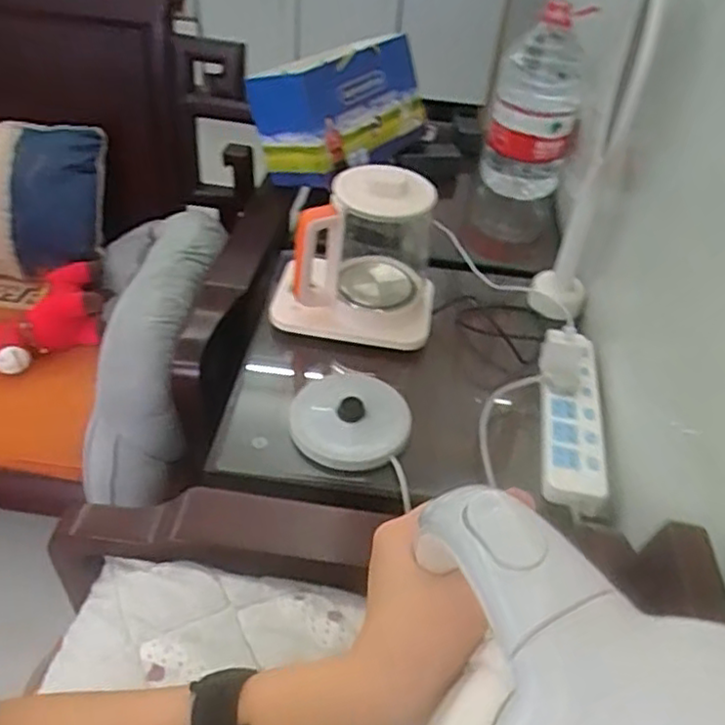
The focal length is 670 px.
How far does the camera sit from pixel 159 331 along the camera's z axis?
1012 millimetres

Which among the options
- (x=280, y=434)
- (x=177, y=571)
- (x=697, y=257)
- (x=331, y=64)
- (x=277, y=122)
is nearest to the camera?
(x=177, y=571)

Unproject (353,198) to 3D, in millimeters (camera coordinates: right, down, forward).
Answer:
(-12, -215, 882)

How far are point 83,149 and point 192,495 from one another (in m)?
0.801

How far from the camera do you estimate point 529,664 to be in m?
0.194

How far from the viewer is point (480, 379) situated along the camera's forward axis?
102.6 cm

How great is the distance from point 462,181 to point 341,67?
1.241ft

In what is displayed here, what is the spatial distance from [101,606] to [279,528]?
0.203 meters

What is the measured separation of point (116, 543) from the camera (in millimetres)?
756

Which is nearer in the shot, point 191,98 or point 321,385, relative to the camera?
point 321,385

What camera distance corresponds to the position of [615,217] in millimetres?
1020

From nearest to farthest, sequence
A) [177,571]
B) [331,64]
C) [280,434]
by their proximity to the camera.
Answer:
[177,571] → [280,434] → [331,64]

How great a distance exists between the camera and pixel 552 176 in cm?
131.6

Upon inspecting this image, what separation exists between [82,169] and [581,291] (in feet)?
3.099

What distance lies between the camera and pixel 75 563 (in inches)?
30.89

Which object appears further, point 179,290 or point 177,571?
point 179,290

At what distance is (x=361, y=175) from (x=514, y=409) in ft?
1.242

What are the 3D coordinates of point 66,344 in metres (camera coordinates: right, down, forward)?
(-0.551, -0.034, 1.261)

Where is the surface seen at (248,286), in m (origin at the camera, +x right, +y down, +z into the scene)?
(-0.185, -0.123, 1.097)

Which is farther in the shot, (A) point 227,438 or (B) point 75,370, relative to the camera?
(B) point 75,370

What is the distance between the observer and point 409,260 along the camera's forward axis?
1083mm

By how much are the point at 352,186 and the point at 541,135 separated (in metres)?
0.532

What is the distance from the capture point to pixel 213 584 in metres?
0.716
